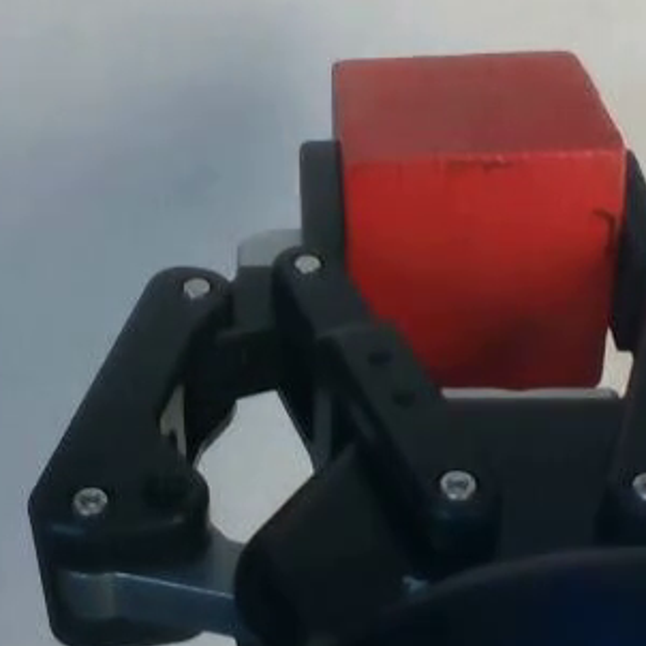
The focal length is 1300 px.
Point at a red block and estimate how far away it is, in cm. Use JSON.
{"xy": [484, 161], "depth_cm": 19.0}
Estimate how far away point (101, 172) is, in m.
0.378
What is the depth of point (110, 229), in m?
0.387
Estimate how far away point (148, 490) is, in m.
0.155
